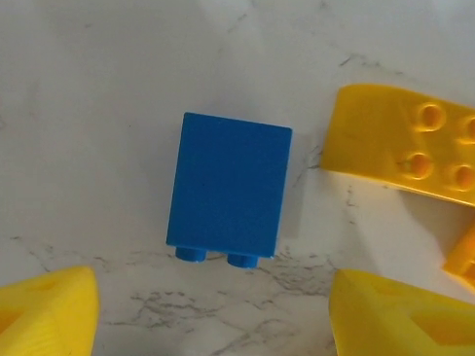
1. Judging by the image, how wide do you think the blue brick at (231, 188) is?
3.2 centimeters
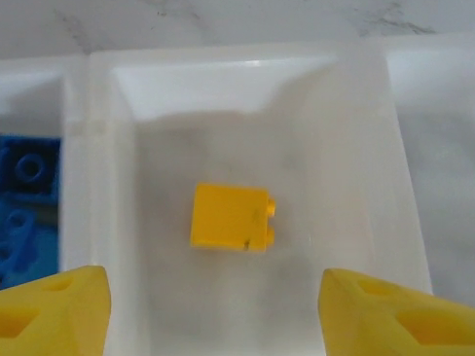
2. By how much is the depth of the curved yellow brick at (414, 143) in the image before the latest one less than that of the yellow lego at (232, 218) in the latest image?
7.1 centimeters
